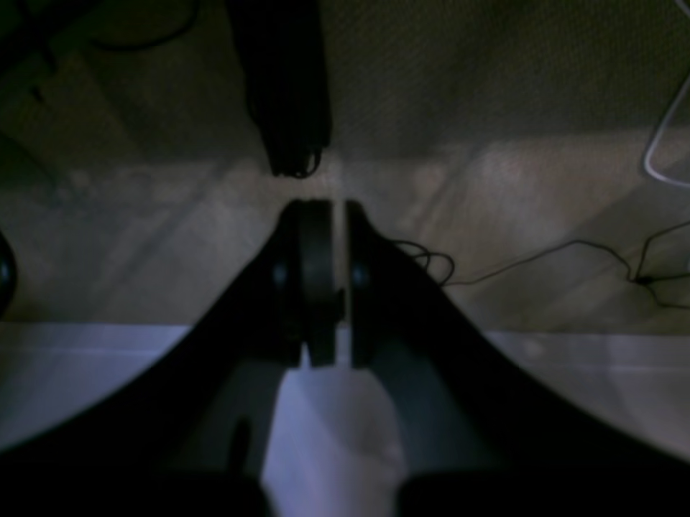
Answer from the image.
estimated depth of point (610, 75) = 0.577 metres
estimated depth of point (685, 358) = 1.075 metres
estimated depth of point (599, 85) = 0.588 metres
